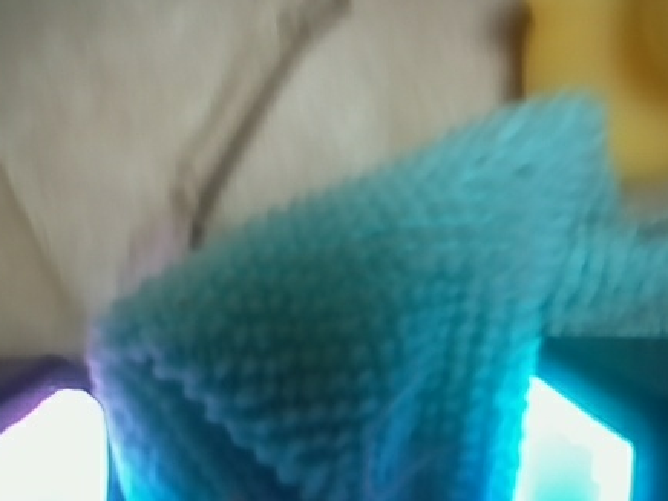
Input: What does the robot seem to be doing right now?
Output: It seems to be picking up or moving a piece of teal fabric with its gripper.
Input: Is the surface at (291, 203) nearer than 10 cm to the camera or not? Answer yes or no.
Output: Yes.
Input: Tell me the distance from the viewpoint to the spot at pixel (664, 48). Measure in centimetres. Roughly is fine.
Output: 5
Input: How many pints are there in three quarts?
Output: There are six pints in three quarts.
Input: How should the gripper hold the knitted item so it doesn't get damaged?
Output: Gently, without snagging the loops
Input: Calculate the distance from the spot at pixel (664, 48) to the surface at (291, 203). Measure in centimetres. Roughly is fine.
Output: 4
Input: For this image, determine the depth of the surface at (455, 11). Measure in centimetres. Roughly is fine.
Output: 7
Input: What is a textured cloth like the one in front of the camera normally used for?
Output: Wiping or drying things
